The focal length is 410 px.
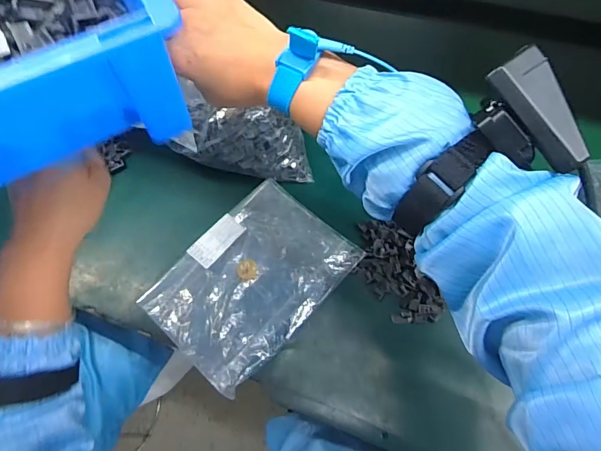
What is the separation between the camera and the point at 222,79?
0.983 feet

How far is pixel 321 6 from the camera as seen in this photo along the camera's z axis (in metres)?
0.90

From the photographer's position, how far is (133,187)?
0.56m

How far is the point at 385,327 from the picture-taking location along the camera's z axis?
1.539 ft

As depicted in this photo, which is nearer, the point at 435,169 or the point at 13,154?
the point at 13,154

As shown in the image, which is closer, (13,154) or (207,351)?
(13,154)

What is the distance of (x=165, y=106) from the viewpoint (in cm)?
21.4

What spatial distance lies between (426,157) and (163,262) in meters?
0.39

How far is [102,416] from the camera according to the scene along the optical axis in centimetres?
64.6

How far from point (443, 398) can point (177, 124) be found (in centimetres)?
39.7

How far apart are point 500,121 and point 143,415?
1173mm

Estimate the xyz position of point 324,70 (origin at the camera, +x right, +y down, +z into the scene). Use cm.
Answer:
(1.6, -10.4, 27.3)

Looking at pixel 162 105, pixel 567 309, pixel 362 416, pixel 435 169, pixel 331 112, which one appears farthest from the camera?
pixel 362 416

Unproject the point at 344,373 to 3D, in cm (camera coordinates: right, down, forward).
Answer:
(4.8, 16.0, 44.3)

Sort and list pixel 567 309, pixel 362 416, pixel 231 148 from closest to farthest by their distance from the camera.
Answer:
pixel 567 309 < pixel 362 416 < pixel 231 148

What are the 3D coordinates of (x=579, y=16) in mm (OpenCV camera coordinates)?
(567, -425, 829)

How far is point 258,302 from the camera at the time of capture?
0.48 metres

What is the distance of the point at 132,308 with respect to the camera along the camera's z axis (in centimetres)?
49.8

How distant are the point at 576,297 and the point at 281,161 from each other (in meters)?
0.39

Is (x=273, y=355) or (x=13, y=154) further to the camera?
(x=273, y=355)

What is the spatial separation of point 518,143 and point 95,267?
491mm

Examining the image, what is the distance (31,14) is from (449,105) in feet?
0.79

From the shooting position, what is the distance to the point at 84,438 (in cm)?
31.9
